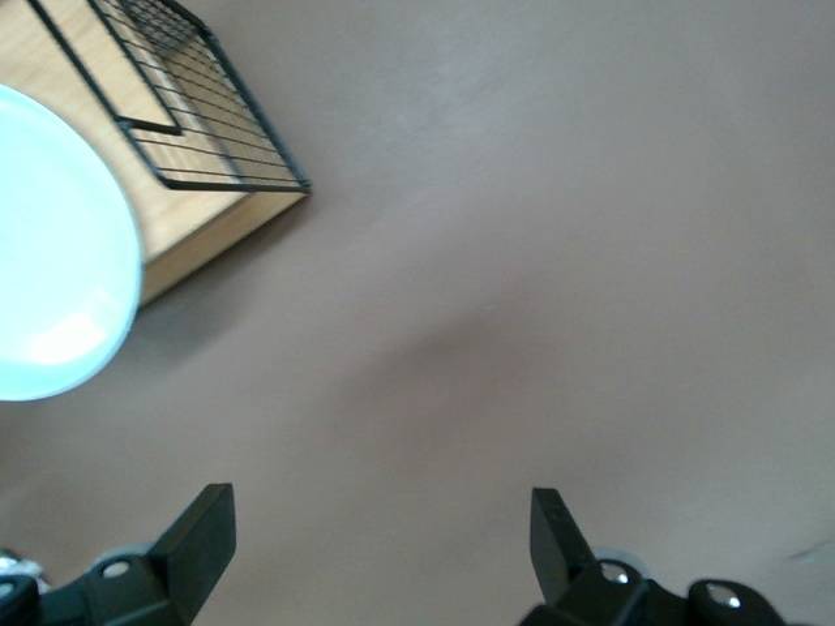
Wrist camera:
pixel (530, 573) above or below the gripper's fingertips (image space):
below
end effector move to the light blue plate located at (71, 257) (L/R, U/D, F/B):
20.1 centimeters left / 7.8 centimeters up / 15.2 centimeters forward
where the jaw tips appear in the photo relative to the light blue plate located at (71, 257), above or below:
below
